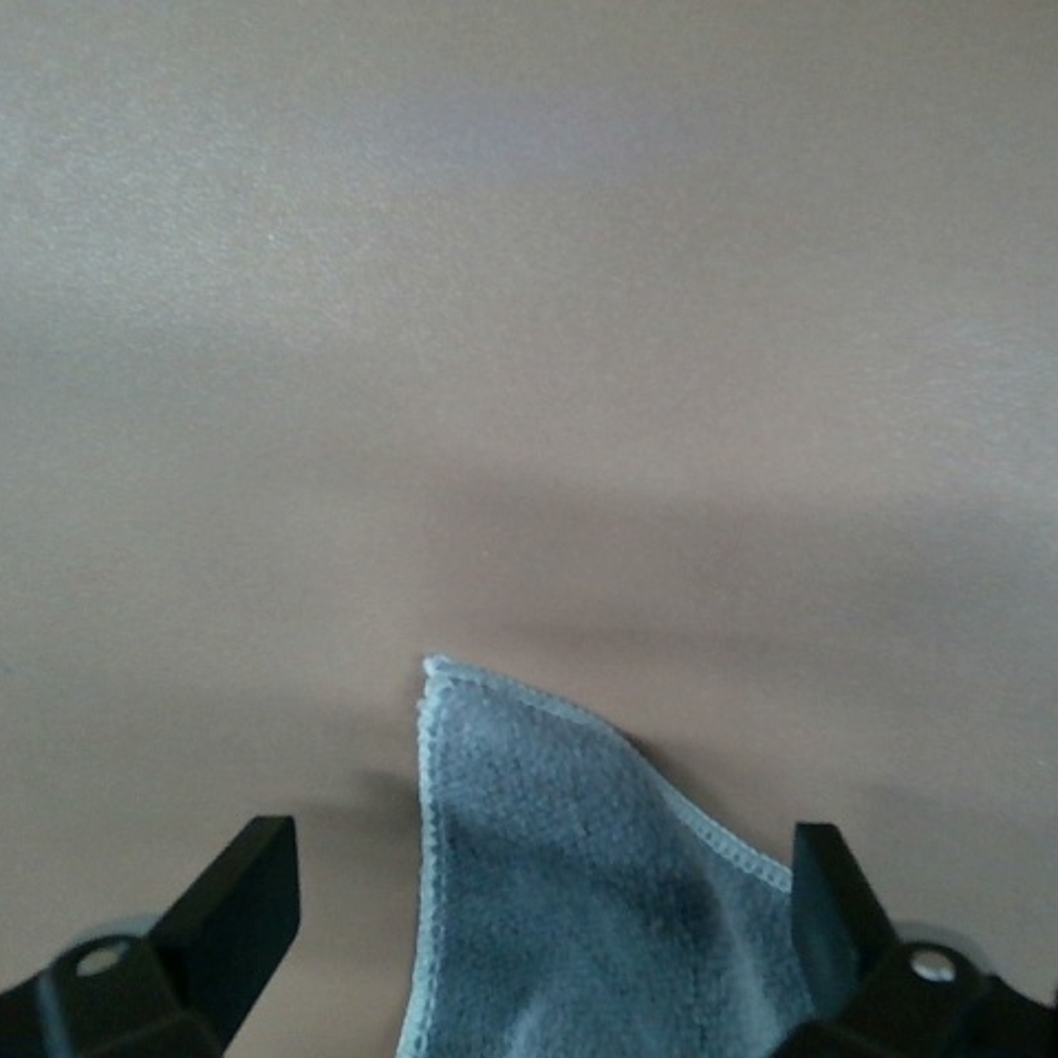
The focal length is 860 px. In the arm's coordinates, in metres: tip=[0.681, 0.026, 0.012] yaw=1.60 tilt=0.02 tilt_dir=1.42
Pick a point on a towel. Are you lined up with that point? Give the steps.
Towel: at (563, 884)
Spot straight below the gripper: (554, 831)
Gap right in the image ≈ 0.002 m
Gap up in the image ≈ -0.012 m
Image right, in the arm's axes = (cos(yaw), sin(yaw)) = (cos(1.60), sin(1.60)) = (-0.029, 1.000)
Image up, in the arm's axes = (-sin(yaw), cos(yaw)) = (-1.000, -0.029)
Move = gap right * image right + gap up * image up = 0.002 * (-0.029, 1.000) + (-0.012) * (-1.000, -0.029) = (0.012, 0.002) m
Goal = tip + move = (0.681, 0.026) + (0.012, 0.002) = (0.693, 0.028) m
Distance to move = sqrt(0.012^2 + 0.002^2) = 0.012 m
Lined up (within 0.02 m)? 0.012 < 0.02, so yes
